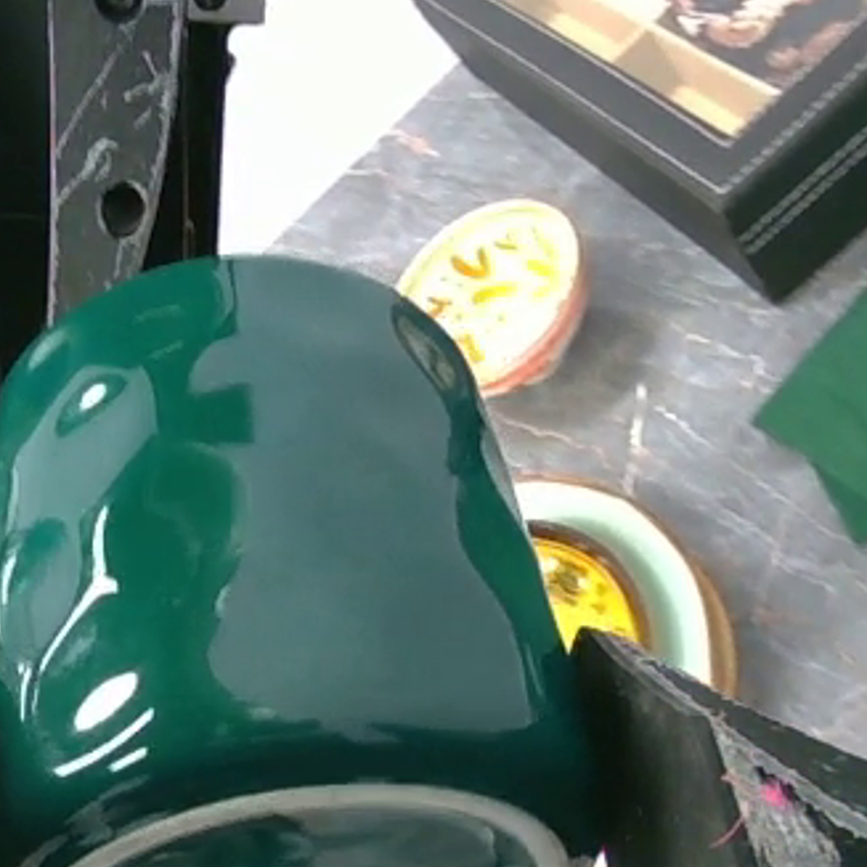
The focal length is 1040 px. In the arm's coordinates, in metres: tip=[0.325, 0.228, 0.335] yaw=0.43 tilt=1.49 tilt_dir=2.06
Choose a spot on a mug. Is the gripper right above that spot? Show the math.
Mug: pixel (279, 772)
Going straight down, the gripper lands at: (276, 655)
Error right in the picture ≈ 0.019 m
Error up in the picture ≈ -0.030 m
Picture right, in the arm's axes = (cos(yaw), sin(yaw)) = (cos(0.43), sin(0.43)) = (0.909, 0.417)
Picture up, in the arm's axes = (-sin(yaw), cos(yaw)) = (-0.417, 0.909)
Move = error right · picture right + error up · picture up = 0.019 · (0.909, 0.417) + (-0.030) · (-0.417, 0.909) = (0.030, -0.019) m
Target = tip + move = (0.325, 0.228) + (0.030, -0.019) = (0.355, 0.209) m
Length of the move = √(0.030² + (-0.019)²) = 0.036 m
Lined up (within 0.02 m)? 0.036 ≥ 0.02, so no
